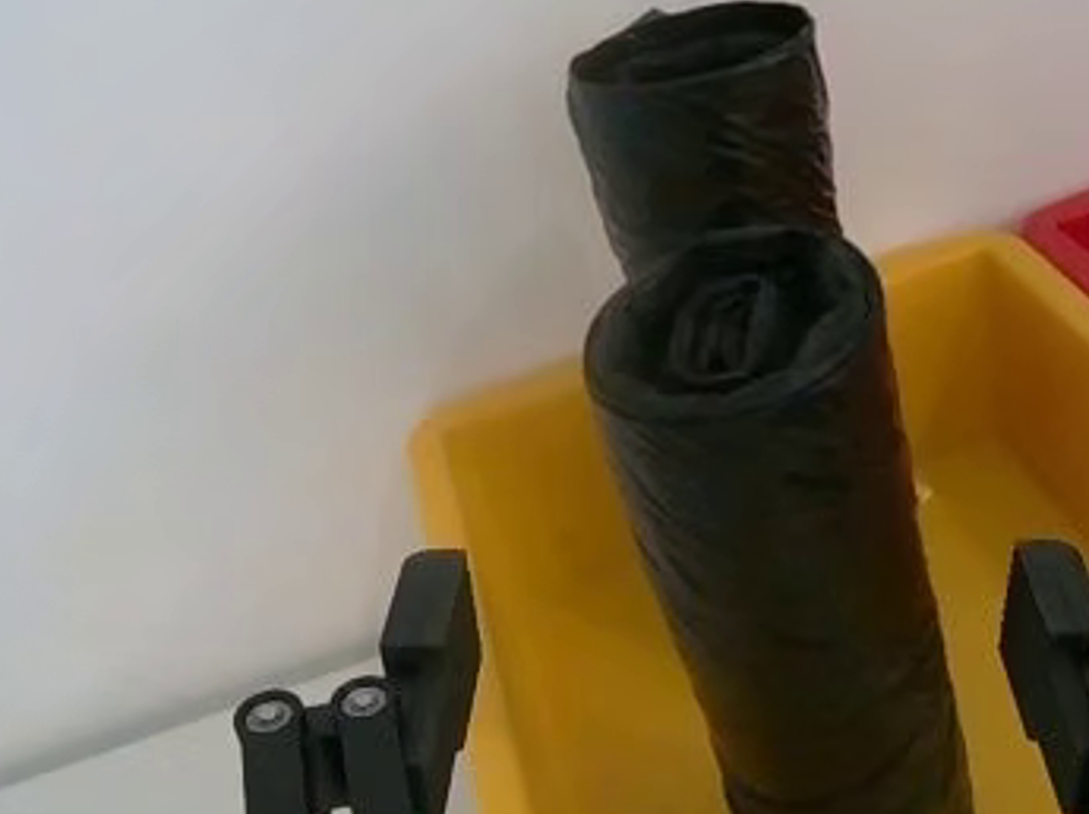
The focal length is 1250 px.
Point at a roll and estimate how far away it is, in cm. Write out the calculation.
Location: (784, 569)
Edges: (651, 580), (915, 532)
Size in pixels = sqrt((915 - 651)^2 + (580 - 532)^2) = 268 px
Physical size ≈ 4.1 cm
Distance from the camera = focal length * physical size / size in pixels = 1250 * 4.1 / 268 = 19.1 cm
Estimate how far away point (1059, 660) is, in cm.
16.0
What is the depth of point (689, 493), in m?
0.17
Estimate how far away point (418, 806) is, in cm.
14.7
